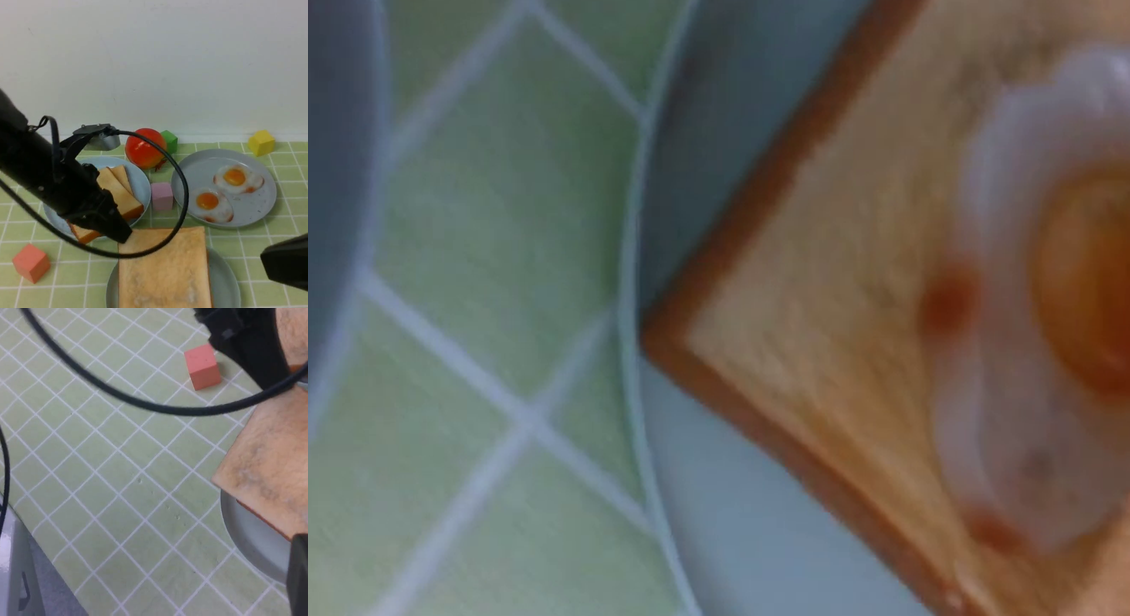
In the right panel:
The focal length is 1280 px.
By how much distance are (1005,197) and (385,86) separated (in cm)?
9.9

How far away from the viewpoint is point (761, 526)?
207mm

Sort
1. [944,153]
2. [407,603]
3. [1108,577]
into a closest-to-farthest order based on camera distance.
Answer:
[407,603] < [944,153] < [1108,577]

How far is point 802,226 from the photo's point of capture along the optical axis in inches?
7.36

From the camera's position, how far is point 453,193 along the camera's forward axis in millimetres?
186

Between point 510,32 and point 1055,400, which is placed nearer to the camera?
point 510,32

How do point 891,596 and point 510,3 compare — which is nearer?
point 510,3

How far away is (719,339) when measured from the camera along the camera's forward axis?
17.9cm

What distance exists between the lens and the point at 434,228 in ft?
0.604

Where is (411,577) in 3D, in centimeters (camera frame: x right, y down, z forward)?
(-4.3, 3.8, 18.2)

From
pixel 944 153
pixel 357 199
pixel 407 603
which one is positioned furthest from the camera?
pixel 944 153

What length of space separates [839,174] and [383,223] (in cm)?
6.6

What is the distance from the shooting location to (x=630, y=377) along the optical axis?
180mm

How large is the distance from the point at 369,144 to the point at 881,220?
7.6 cm

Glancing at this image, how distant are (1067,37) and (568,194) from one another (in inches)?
3.52

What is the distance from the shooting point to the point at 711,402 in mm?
191

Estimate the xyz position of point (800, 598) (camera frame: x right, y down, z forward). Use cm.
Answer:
(1.4, 4.8, 21.0)

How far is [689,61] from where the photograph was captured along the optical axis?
0.625 feet

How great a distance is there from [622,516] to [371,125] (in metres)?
0.071

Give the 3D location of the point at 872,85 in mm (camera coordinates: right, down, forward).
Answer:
(23, -34, 194)

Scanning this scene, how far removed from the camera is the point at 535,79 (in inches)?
7.56

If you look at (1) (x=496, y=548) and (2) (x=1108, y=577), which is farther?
(2) (x=1108, y=577)

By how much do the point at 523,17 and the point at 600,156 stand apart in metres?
0.023
